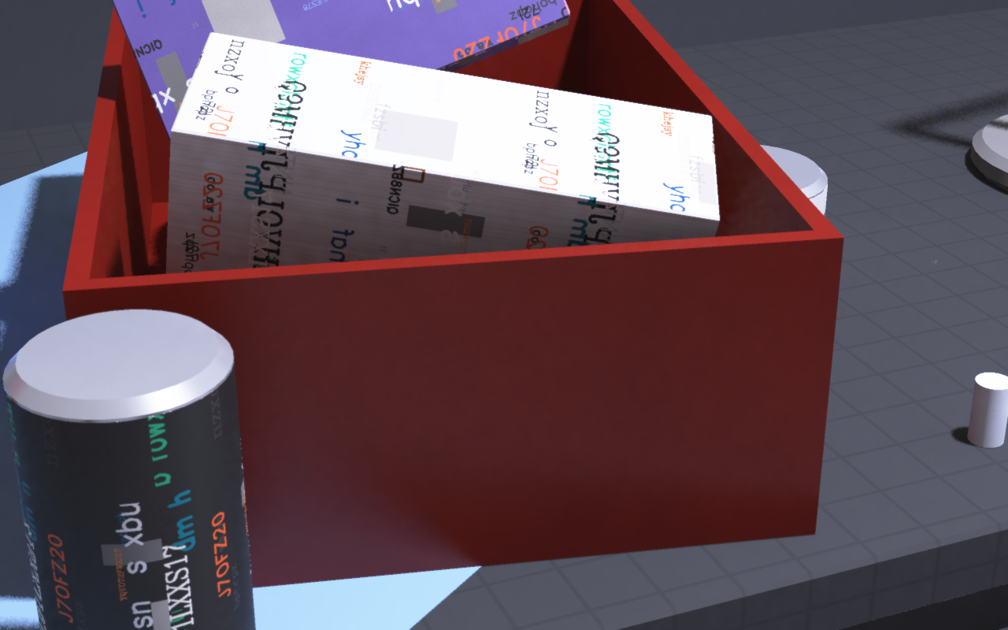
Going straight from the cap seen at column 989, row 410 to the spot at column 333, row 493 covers 272 mm.
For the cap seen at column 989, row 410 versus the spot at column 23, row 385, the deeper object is the cap seen at column 989, row 410.
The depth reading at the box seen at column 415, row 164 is 563 mm.
